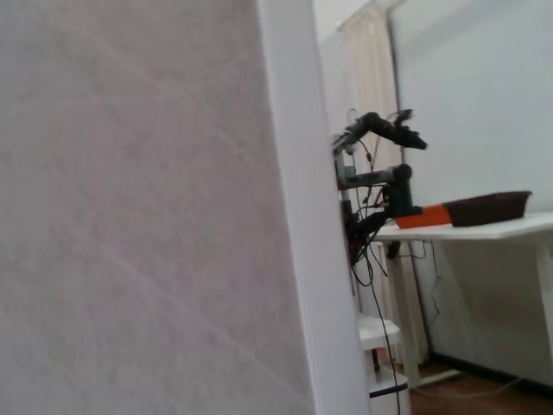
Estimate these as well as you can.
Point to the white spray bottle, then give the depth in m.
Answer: I'd need a view that shows the white spray bottle, and this one doesn't.
